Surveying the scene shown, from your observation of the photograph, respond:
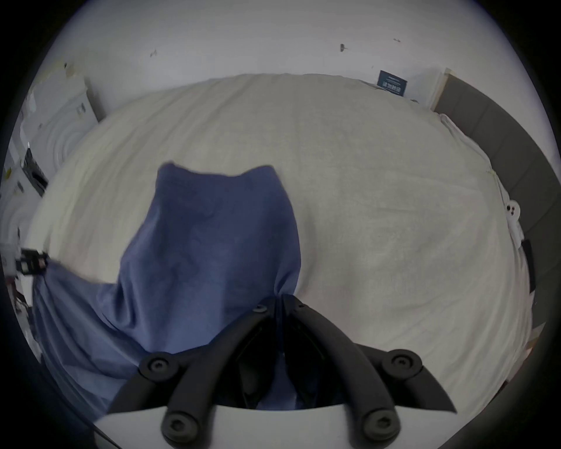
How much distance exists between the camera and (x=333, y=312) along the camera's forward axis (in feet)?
0.34

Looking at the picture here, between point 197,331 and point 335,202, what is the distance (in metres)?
0.16

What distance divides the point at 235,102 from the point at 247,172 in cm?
23.6

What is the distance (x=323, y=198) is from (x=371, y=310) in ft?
0.34

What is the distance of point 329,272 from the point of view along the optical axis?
0.387 feet

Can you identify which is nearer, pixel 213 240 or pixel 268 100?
pixel 213 240

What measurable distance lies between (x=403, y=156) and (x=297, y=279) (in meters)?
0.25

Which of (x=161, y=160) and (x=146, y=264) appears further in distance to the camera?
(x=161, y=160)

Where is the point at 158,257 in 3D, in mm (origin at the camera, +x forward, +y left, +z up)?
(120, 108, -29)

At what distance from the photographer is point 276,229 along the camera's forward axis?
0.436ft

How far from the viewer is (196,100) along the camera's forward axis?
30.7cm

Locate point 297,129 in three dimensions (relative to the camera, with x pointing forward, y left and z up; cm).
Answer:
(21.3, -2.3, 13.6)

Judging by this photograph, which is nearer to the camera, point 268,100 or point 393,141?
point 393,141

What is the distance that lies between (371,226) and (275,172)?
108mm

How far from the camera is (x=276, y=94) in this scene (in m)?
0.30

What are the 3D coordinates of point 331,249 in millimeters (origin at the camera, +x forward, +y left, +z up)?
(127, -40, -19)

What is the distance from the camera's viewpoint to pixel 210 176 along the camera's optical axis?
0.530 ft

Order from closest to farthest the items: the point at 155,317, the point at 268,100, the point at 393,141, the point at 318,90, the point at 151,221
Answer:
1. the point at 155,317
2. the point at 151,221
3. the point at 393,141
4. the point at 268,100
5. the point at 318,90

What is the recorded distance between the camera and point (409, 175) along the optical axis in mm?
178

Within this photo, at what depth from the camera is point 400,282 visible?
0.368ft

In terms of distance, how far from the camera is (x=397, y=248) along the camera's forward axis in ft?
0.42

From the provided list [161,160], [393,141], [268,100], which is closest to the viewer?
[161,160]

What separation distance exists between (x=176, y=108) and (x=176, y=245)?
38.2 centimetres
